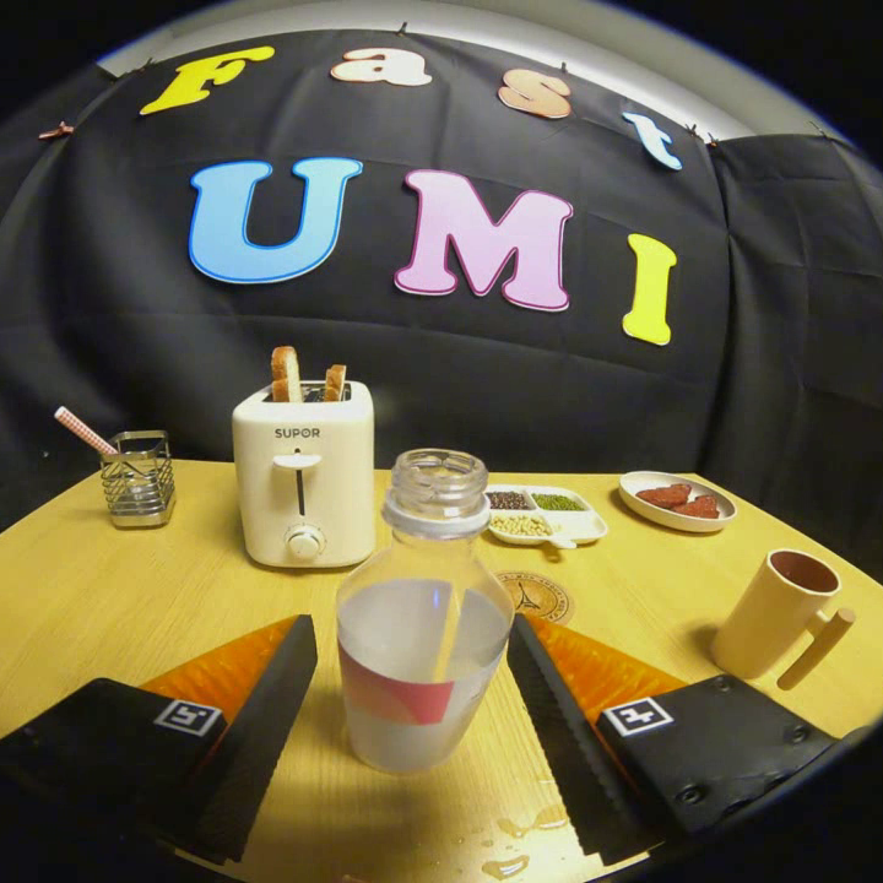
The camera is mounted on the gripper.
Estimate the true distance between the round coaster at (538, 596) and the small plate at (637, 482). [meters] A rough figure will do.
About 0.40 m, straight-line.
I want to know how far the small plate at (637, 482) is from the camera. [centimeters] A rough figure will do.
Maybe 62 cm.
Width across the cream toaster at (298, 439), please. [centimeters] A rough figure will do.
Probably around 11 cm.
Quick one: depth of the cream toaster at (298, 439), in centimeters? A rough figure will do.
Roughly 30 cm from the viewpoint.
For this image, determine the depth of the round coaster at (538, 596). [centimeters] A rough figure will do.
I'd say 33 cm.
